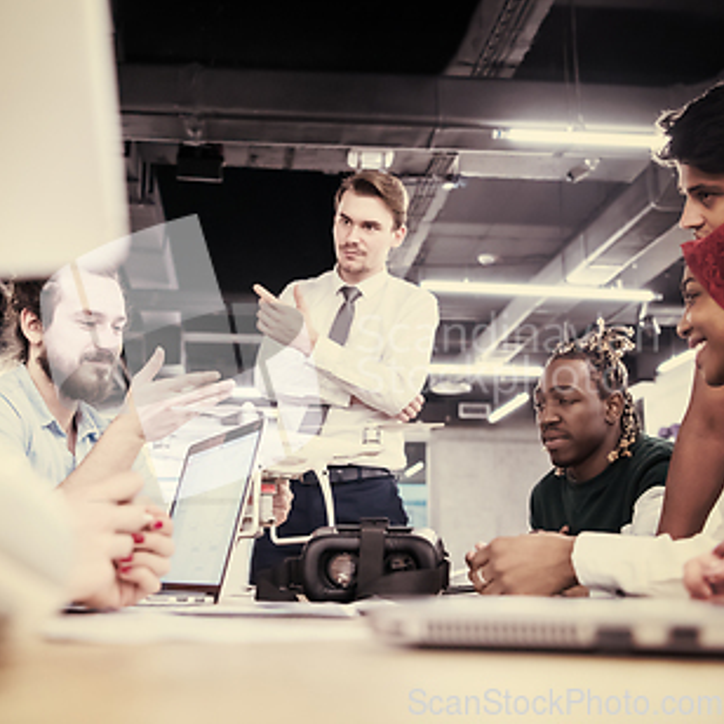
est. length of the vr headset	0.2 metres.
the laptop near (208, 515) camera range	1.2 metres.
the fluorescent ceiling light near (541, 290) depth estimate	4.4 metres.
